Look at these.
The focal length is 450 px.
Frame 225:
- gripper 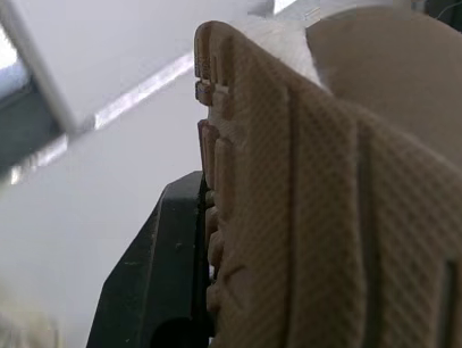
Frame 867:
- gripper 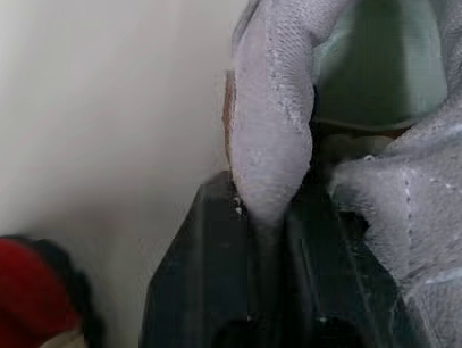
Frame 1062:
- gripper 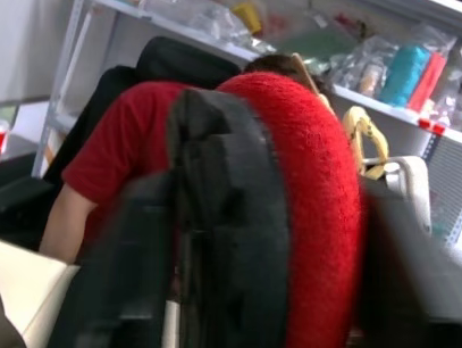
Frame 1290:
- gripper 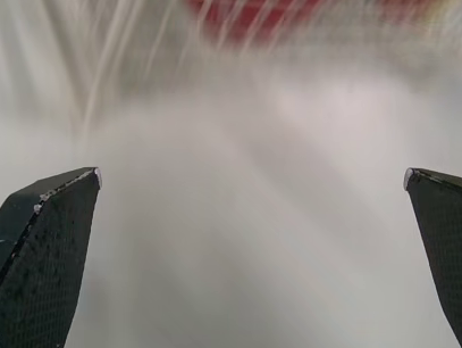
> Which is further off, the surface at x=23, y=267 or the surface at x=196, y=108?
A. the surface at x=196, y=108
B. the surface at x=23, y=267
A
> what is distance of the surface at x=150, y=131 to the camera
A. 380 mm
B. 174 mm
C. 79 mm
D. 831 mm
B
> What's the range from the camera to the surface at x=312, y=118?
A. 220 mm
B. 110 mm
A
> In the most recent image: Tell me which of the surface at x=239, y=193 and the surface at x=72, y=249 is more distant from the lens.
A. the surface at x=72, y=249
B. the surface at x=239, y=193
B
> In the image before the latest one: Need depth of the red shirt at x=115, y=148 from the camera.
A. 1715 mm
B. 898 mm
B
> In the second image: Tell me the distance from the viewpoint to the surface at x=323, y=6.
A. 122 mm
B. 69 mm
B
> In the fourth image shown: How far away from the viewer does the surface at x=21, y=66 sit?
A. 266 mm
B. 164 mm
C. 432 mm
B
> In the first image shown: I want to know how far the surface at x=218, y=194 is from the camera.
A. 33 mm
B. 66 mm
B
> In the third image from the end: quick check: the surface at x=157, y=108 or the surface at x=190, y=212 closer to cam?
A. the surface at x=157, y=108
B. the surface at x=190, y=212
B
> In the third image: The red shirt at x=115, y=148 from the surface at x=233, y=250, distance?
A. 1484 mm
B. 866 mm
B
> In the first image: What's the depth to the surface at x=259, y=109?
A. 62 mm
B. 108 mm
A
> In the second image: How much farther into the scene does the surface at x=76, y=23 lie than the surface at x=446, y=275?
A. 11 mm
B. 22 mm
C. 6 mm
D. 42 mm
D
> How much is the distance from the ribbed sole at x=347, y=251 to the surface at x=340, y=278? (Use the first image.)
3 mm
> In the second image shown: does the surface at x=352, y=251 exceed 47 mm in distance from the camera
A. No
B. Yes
B
